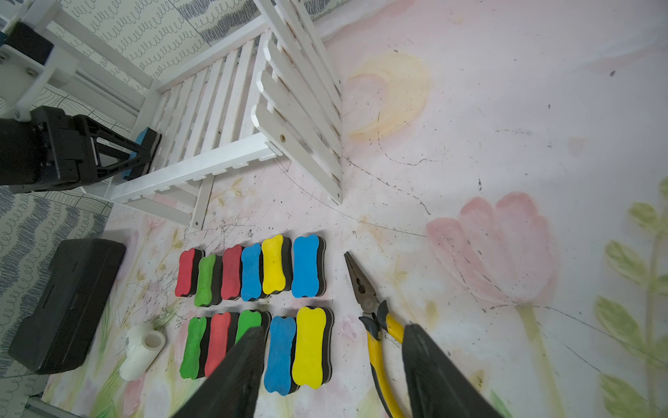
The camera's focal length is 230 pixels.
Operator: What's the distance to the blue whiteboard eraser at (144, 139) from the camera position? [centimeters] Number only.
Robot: 31.3
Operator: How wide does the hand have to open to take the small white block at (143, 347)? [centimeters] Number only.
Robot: 4.8
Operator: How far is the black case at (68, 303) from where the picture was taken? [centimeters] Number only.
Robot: 44.9
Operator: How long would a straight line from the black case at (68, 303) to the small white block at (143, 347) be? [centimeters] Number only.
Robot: 24.5
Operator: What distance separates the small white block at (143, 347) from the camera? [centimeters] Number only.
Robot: 35.1
